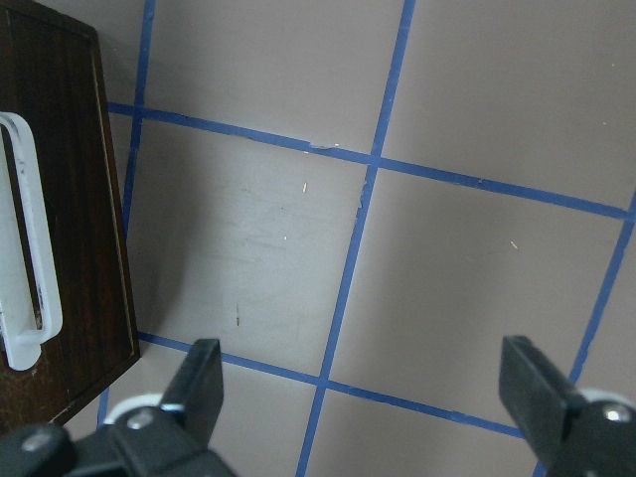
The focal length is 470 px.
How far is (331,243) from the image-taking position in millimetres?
454

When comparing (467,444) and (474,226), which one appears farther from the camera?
(467,444)

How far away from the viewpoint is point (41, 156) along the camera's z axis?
36.5cm

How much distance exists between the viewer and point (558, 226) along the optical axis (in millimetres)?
422

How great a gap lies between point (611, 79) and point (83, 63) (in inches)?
18.17

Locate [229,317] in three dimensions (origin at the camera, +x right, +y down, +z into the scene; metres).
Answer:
(-0.101, 0.084, 0.484)

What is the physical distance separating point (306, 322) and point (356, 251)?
3.56 inches

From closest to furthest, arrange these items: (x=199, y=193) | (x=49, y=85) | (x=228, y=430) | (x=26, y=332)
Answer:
(x=26, y=332) → (x=49, y=85) → (x=199, y=193) → (x=228, y=430)

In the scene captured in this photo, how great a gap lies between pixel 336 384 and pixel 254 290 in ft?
0.42

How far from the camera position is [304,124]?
1.427ft

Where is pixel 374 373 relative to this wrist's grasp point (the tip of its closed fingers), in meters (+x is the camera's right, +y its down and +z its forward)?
(0.038, 0.101, 0.317)

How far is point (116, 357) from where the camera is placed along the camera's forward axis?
1.496 ft

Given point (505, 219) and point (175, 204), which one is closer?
point (505, 219)

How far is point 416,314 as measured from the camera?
0.46 m

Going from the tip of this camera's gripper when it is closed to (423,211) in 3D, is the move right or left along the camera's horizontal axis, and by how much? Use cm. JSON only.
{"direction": "right", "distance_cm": 8.0}

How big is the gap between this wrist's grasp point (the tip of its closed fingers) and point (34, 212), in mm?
262

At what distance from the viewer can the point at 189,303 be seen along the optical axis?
0.49 m

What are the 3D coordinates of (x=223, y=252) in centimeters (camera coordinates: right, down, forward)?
(-10.4, 1.6, 47.0)

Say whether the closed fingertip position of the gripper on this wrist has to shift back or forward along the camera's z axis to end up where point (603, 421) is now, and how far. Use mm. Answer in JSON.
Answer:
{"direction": "back", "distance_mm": 62}

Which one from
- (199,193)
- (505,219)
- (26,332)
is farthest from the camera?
(199,193)

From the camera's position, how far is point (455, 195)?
430 millimetres

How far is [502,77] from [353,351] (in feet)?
0.96

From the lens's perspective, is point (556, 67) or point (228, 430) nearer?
point (556, 67)

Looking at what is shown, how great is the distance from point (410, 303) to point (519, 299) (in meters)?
0.10

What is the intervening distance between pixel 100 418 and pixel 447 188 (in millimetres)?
455

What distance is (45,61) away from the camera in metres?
0.37

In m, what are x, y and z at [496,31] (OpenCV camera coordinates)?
(0.146, -0.176, 0.398)
